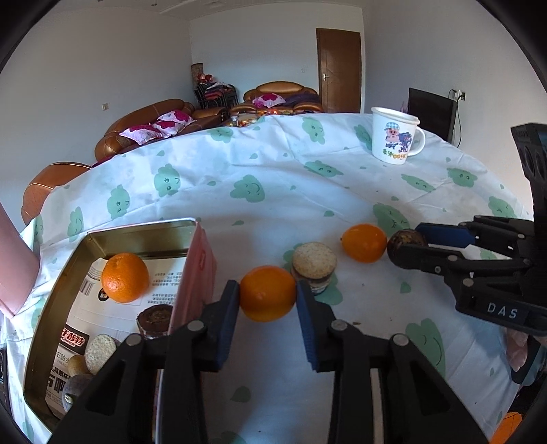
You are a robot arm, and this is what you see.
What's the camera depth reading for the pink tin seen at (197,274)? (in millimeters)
About 133 mm.

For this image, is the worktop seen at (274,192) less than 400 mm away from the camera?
Yes.

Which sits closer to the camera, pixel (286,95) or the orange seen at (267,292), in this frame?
The orange seen at (267,292).

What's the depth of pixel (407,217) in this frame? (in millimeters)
About 206 mm.

